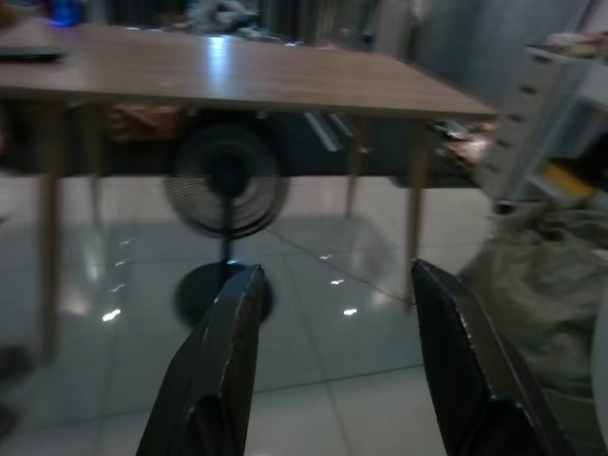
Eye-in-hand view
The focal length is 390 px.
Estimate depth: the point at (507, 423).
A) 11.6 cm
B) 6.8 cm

B) 6.8 cm

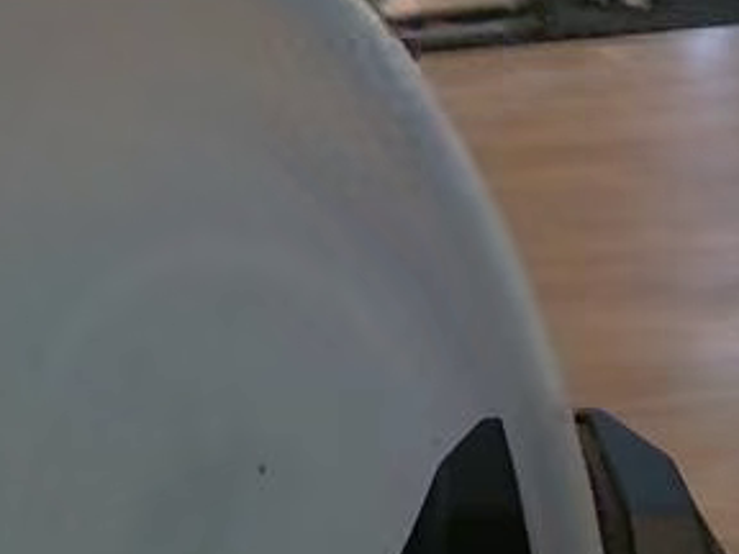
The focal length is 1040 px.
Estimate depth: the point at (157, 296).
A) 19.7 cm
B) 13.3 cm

B) 13.3 cm

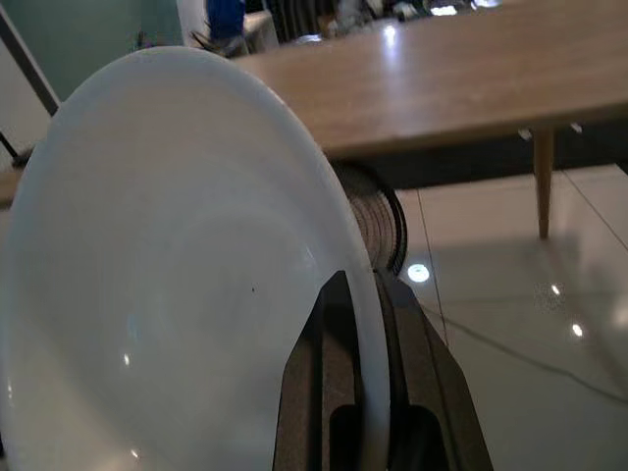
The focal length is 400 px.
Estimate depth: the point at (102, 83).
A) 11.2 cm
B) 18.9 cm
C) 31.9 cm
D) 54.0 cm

A) 11.2 cm

